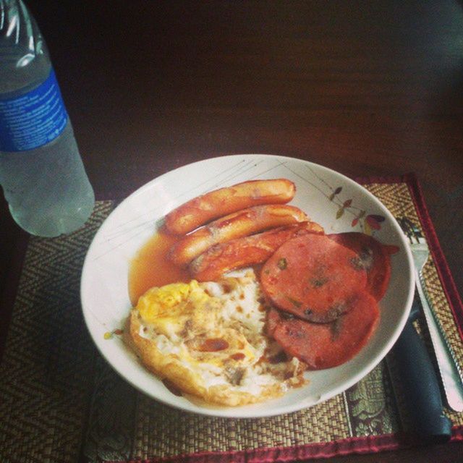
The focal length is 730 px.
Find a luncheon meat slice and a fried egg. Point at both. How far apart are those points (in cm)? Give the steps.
Luncheon meat slice: pixel (329, 334), depth: about 47.8 cm
Fried egg: pixel (213, 341), depth: about 47.3 cm
Offset in the image plane: about 7.6 cm
Depth offset = 47.8 - 47.3 = 0.5 cm
Straight-line distance = sqrt(offset in the image plane^2 + depth offset^2) = sqrt(7.6^2 + 0.5^2) = 7.6 cm
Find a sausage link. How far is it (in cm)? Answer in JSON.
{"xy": [234, 228], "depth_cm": 53.4}
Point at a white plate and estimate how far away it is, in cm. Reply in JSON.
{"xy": [202, 180], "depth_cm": 56.7}
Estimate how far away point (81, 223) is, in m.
0.583
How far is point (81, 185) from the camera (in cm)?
59.3
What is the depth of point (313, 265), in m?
0.508
